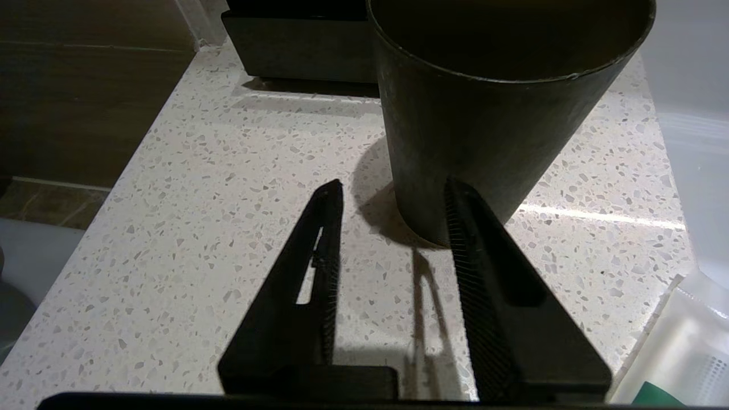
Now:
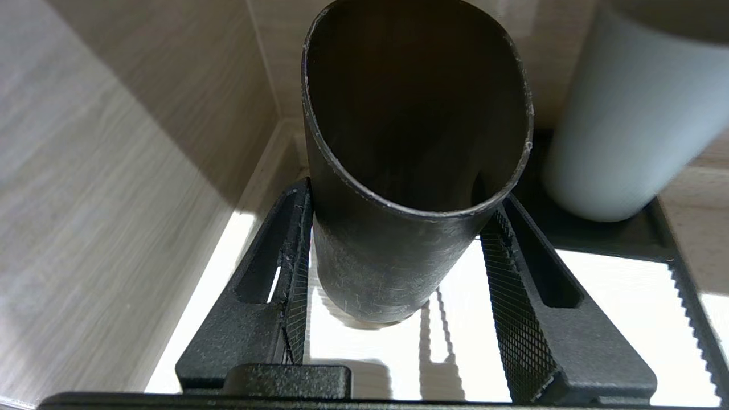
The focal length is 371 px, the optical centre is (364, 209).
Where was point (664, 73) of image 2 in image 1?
out of view
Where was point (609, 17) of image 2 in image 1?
out of view
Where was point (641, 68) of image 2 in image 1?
out of view
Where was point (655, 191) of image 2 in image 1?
out of view
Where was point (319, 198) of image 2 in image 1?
on the gripper
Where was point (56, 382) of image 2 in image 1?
out of view
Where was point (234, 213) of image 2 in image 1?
out of view
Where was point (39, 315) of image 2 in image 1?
out of view
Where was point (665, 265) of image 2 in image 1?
out of view
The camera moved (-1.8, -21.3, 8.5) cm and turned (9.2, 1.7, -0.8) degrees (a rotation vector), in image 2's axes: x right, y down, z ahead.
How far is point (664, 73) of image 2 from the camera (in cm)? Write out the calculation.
In image 1: out of view, so can't triangulate
Depth ~ 14.1 cm
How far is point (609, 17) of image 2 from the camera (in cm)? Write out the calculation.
In image 1: out of view, so can't triangulate
Depth ~ 14.9 cm
